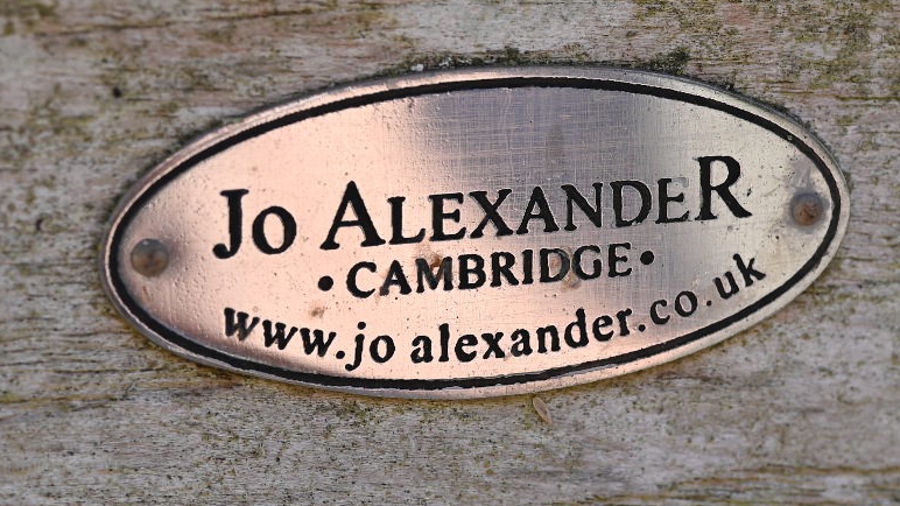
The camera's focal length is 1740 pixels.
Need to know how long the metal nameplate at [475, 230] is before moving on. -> 6.5 centimetres
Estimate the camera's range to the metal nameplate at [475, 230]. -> 15.1 centimetres
